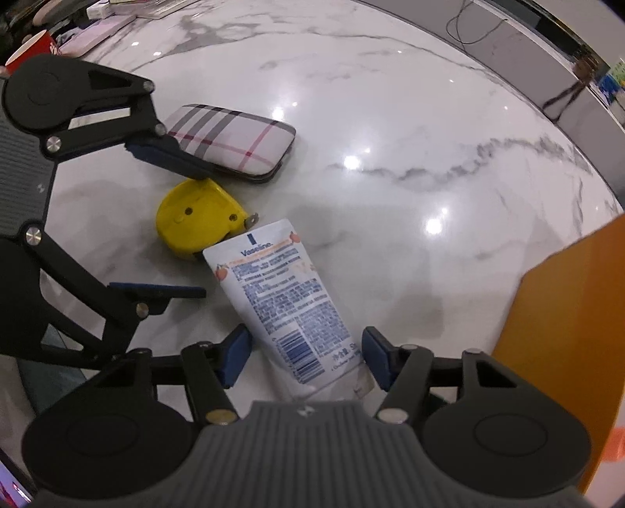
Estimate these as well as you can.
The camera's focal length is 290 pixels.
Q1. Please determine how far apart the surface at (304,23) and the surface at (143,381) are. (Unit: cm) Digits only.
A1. 42.1

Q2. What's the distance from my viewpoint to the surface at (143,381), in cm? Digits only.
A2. 6.4

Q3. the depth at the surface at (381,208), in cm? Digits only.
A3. 19.9

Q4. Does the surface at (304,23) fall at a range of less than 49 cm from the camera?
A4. Yes

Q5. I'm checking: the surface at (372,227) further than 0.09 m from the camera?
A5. Yes

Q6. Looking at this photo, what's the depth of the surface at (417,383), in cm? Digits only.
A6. 7.1

